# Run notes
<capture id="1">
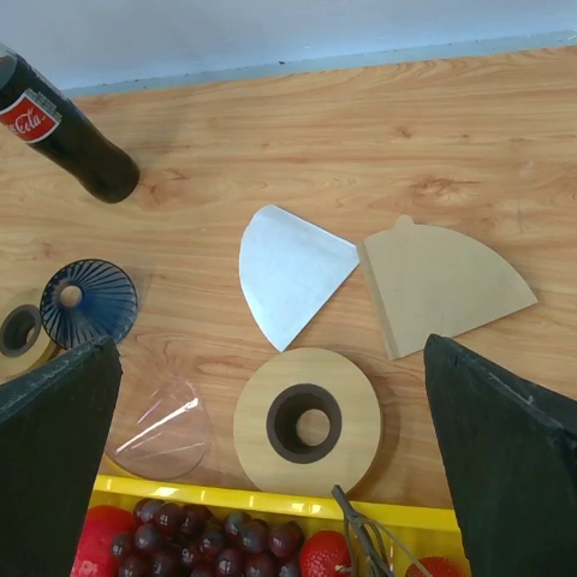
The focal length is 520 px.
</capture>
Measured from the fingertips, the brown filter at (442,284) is 11.8 inches away.
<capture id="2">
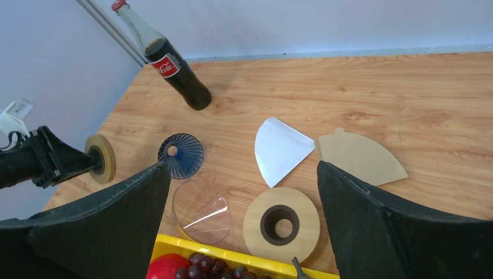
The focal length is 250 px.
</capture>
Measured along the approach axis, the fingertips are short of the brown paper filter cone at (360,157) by 5.8 inches.
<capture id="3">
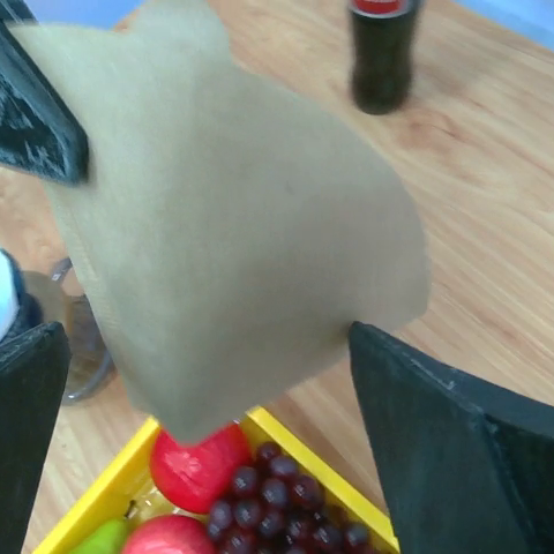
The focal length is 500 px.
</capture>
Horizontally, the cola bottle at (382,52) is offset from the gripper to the right.
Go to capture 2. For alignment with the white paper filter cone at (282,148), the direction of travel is right.
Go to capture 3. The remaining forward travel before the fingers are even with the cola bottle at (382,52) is 14.1 inches.
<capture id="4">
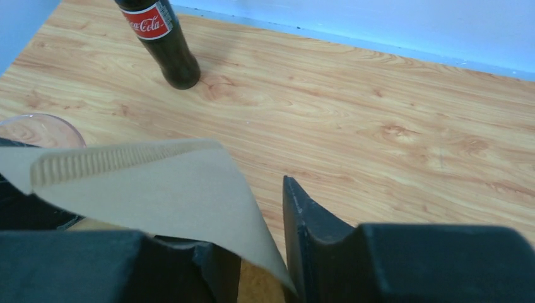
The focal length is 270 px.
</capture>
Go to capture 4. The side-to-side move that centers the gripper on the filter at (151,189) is 1.3 inches to the left.
